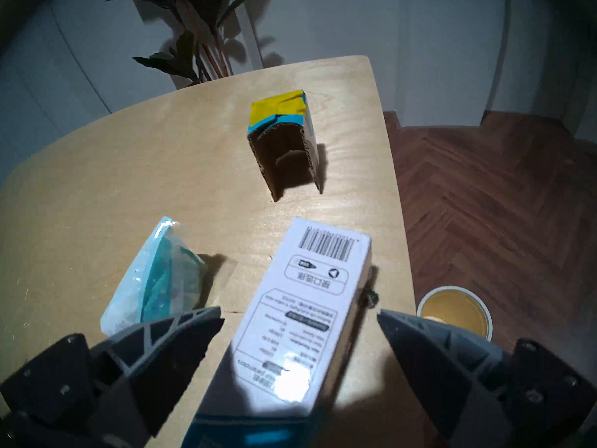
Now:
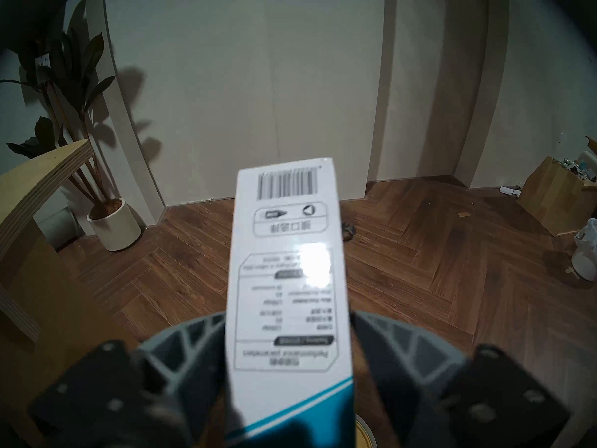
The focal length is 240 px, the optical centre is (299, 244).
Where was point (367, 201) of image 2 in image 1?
[482, 130]
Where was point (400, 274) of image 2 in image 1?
[509, 206]
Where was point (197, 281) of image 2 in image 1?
hidden
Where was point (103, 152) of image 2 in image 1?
[232, 66]
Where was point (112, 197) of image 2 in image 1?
hidden
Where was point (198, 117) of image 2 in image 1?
[323, 33]
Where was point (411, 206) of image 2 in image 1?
[524, 144]
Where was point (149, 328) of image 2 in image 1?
hidden
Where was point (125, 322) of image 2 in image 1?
hidden
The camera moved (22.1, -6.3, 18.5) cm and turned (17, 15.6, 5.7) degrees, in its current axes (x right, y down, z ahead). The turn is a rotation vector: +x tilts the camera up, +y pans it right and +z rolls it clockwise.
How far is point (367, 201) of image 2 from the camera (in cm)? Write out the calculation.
In image 1: (482, 130)
Lens distortion: too large to triangulate
Depth by eye: about 145.9 cm
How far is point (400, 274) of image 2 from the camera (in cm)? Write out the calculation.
In image 1: (509, 206)
Lens distortion: too large to triangulate
Depth by eye: about 102.2 cm
